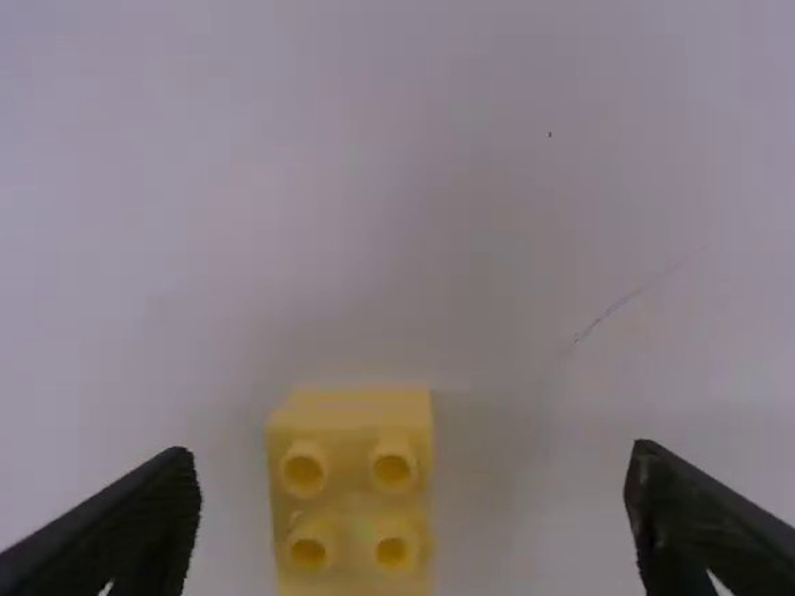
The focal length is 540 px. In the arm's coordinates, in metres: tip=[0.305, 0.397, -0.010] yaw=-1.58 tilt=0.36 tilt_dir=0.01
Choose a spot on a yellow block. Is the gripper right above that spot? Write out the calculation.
Yellow block: pixel (353, 485)
Going straight down, the gripper lands at: (409, 475)
Offset right in the image ≈ -0.010 m
Offset up in the image ≈ 0.000 m
Image right, in the arm's axes = (cos(yaw), sin(yaw)) = (cos(-1.58), sin(-1.58)) = (-0.009, -1.000)
Image up, in the arm's axes = (-sin(yaw), cos(yaw)) = (1.000, -0.009)
Move = offset right × image right + offset up × image up = -0.010 × (-0.009, -1.000) + 0.000 × (1.000, -0.009) = (0.000, 0.010) m
Target = tip + move = (0.305, 0.397) + (0.000, 0.010) = (0.305, 0.407) m
Length of the move = √(0.000² + 0.010²) = 0.010 m
Lined up (within 0.02 m)? 0.010 < 0.02, so yes
